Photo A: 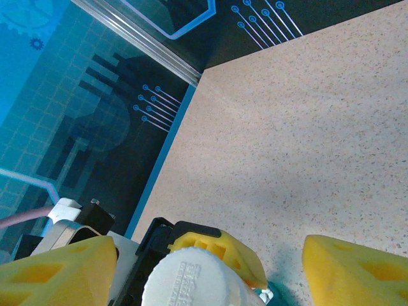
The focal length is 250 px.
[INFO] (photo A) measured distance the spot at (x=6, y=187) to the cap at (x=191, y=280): 708 millimeters.
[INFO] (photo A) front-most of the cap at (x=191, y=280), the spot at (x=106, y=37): The cap at (x=191, y=280).
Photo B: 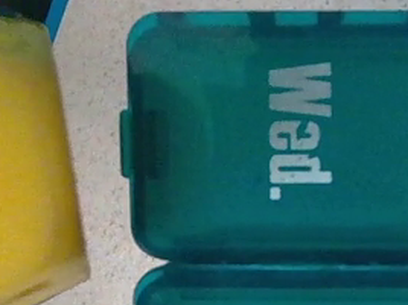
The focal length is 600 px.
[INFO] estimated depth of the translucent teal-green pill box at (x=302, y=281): 66 millimeters.
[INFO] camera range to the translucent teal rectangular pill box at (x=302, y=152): 66 millimeters.
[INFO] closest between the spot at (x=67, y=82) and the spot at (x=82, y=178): The spot at (x=82, y=178).
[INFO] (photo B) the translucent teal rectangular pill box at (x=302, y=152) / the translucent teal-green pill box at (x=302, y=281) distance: 15 millimeters.
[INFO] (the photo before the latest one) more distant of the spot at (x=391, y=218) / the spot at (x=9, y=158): The spot at (x=9, y=158).
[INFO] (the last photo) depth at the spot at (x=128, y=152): 71 millimeters.
